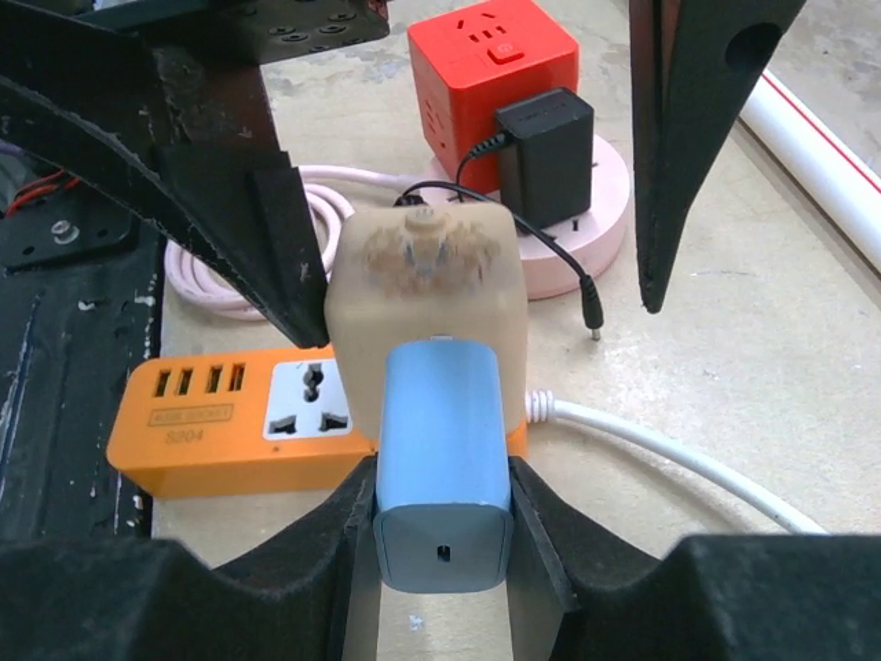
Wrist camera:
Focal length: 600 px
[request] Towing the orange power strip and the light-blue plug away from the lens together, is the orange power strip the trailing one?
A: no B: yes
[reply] A
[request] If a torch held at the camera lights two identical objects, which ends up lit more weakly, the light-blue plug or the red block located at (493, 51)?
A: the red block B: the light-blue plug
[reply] A
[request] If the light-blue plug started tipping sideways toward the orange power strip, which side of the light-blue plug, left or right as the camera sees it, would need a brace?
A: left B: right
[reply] A
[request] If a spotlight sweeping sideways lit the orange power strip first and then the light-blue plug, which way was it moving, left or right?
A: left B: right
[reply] B
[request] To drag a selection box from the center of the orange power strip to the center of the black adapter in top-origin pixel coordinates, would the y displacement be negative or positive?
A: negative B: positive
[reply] A
